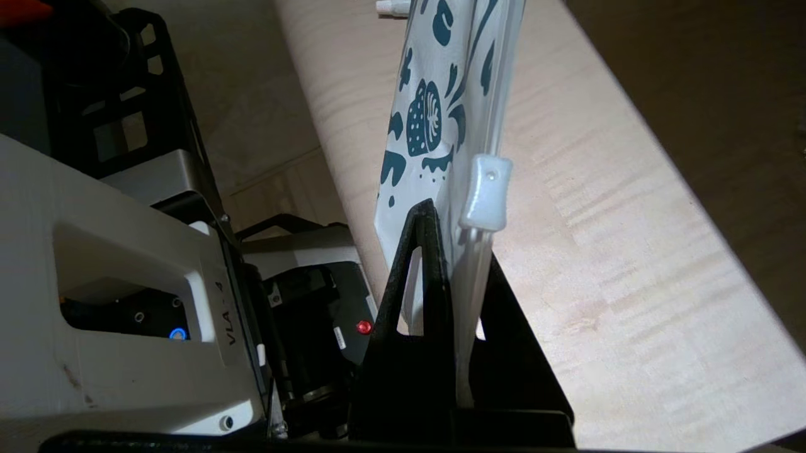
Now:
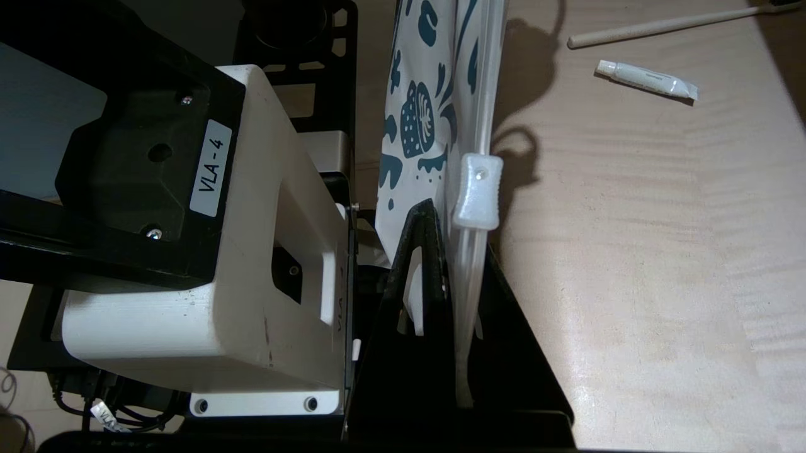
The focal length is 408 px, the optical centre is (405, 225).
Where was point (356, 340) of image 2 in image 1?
[259, 345]
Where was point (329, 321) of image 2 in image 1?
[209, 338]
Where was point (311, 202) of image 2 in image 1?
[130, 231]
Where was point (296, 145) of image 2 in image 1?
[76, 180]
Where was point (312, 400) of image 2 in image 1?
[228, 418]
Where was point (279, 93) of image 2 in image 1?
[108, 131]
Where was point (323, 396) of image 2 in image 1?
[237, 412]
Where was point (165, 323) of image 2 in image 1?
out of view
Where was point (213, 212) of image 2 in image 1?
out of view
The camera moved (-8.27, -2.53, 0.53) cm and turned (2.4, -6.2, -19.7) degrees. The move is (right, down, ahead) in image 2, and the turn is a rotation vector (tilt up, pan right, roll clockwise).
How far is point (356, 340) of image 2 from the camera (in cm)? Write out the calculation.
Match in image 1: (259, 345)
Lens distortion: small
With the camera's turn undone = (259, 345) rotated by (-2.4, 6.2, 19.7) degrees = (272, 311)
Disparity in x = 272 - 356 = -84 px
Pixels from centre = 272 - 405 = -133 px
Depth = (focal length × move right - pixels from centre × move ahead) / disparity = (408 × (-8.27) - (-133) × 0.53) / (-84) = (-3374.16 - (-70.49)) / (-84) = -3303.67 / (-84) = 39.3 cm
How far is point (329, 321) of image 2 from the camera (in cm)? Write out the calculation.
Match in image 1: (209, 338)
Lens distortion: small
With the camera's turn undone = (209, 338) rotated by (-2.4, 6.2, 19.7) degrees = (231, 287)
Disparity in x = 231 - 329 = -98 px
Pixels from centre = 231 - 405 = -174 px
Depth = (focal length × move right - pixels from centre × move ahead) / disparity = (408 × (-8.27) - (-174) × 0.53) / (-98) = (-3374.16 - (-92.22)) / (-98) = -3281.94 / (-98) = 33.5 cm
